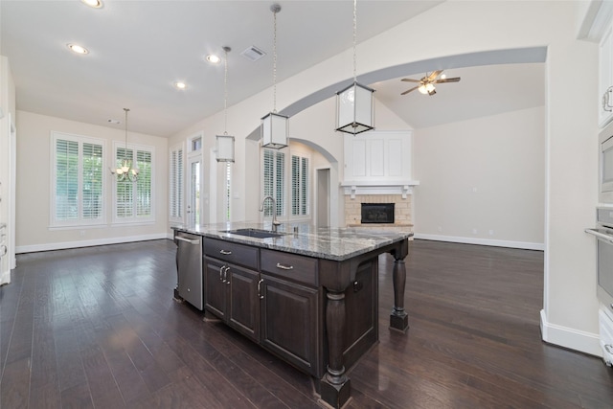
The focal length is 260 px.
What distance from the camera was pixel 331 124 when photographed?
24.3 feet

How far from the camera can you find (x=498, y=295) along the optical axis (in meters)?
3.13

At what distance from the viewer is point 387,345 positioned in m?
2.09

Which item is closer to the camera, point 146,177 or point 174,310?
point 174,310

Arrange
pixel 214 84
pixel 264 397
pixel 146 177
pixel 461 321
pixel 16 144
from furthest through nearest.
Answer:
pixel 146 177, pixel 16 144, pixel 214 84, pixel 461 321, pixel 264 397

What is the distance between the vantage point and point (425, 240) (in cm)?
725

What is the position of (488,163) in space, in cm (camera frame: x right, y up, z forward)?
(455, 103, 651)

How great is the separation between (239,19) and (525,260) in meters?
6.09

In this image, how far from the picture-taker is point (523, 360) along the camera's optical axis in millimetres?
1867

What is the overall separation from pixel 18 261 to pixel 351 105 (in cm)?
673

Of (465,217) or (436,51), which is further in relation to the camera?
(465,217)

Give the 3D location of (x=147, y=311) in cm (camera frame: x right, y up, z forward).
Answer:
(-166, -112, 270)

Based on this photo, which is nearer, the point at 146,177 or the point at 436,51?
the point at 436,51

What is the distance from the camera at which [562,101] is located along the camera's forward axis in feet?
6.64

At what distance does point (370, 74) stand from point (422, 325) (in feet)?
9.04

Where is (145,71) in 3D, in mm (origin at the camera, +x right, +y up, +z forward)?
(-2427, 2002, 3906)

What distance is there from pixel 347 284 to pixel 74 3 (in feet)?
12.1

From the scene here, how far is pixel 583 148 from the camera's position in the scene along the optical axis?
6.40ft

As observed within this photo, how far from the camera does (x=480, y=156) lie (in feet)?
21.7

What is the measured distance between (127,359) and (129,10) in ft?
10.6

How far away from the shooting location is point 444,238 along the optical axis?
7168mm

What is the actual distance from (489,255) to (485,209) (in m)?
1.68

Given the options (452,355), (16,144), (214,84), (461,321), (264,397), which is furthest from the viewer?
(16,144)
